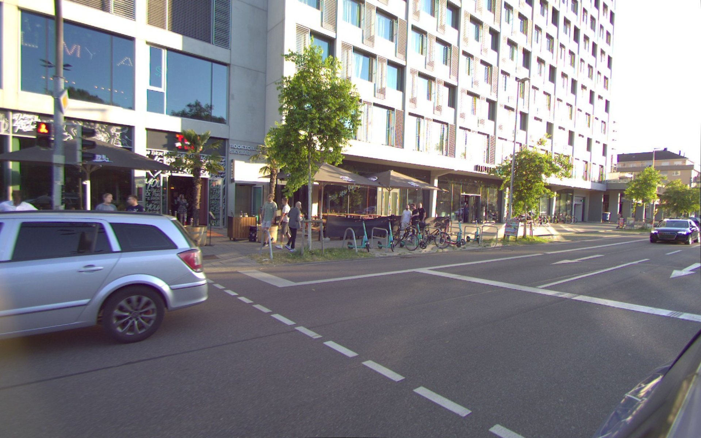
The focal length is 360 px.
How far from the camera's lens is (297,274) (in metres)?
8.77

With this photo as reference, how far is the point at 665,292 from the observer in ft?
23.5

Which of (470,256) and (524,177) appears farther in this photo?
(524,177)

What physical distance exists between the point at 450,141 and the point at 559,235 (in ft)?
31.5

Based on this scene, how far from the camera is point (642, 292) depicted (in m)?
7.16

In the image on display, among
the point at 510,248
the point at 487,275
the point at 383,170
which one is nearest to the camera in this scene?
the point at 487,275

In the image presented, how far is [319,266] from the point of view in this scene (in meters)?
10.2

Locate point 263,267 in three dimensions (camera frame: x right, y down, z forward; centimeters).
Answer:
(-225, 137, 983)

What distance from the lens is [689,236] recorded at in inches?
813

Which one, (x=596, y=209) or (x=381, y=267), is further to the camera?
(x=596, y=209)

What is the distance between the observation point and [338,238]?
16.5m

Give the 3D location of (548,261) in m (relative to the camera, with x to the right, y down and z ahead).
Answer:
(6.65, 1.46, 11.87)

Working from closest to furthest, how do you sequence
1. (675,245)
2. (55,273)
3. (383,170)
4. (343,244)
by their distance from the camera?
(55,273) < (343,244) < (675,245) < (383,170)

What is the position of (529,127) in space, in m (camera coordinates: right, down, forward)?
(17.46, -7.99, 34.42)

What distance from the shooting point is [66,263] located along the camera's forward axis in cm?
383

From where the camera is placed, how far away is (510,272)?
30.8 ft

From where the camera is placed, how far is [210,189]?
831 inches

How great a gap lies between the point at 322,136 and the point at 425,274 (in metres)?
5.22

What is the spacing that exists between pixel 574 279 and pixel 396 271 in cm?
420

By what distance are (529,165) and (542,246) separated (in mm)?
4538

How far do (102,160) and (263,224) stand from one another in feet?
17.7

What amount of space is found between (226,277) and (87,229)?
4.35 metres

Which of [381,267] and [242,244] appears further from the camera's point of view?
[242,244]
